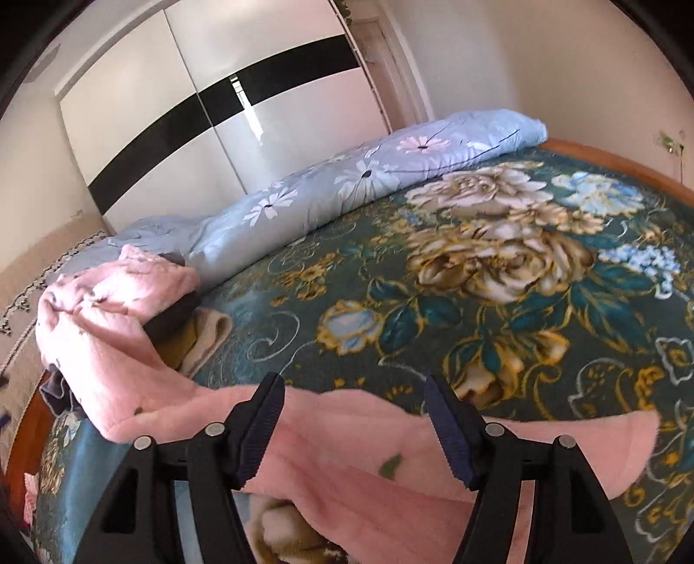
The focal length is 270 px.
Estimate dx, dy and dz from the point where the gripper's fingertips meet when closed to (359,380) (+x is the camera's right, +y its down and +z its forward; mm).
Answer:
(5, 27, 92)

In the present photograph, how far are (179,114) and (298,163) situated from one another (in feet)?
2.954

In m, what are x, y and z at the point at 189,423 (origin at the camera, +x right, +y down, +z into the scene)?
(-0.126, 0.091, 0.165)

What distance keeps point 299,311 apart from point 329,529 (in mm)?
262

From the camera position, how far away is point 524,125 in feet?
1.638

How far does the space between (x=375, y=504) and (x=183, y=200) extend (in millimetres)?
1869

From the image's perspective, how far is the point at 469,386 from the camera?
0.176m

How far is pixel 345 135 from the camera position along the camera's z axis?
1477 millimetres

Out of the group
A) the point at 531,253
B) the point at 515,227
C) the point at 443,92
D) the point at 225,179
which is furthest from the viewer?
the point at 443,92

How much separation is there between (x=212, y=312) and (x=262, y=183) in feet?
4.660

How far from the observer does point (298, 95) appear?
4.096 feet

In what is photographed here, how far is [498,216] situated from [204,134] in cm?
171.2

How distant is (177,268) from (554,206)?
62.3 centimetres

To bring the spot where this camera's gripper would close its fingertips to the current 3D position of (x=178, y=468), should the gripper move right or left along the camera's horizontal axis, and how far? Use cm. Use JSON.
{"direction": "left", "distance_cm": 5.3}

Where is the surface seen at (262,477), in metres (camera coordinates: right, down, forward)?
(-0.058, 0.111, 0.140)

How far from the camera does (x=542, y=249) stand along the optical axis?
0.247 metres

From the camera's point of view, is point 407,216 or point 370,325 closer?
point 370,325

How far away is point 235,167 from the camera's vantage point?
4.612ft

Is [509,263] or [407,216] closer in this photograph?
[509,263]

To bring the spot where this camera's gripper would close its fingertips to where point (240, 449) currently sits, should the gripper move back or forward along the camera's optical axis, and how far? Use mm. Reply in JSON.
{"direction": "back", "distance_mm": 63}

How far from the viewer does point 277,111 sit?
128.0cm

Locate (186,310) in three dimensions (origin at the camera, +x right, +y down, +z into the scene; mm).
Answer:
(-280, 8, 391)

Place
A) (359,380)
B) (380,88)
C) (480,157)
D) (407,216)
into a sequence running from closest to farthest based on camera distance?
1. (359,380)
2. (407,216)
3. (480,157)
4. (380,88)

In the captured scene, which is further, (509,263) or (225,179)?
(225,179)

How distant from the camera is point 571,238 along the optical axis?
9.45 inches

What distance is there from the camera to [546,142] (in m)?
0.530

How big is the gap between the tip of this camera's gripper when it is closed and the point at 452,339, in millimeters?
120
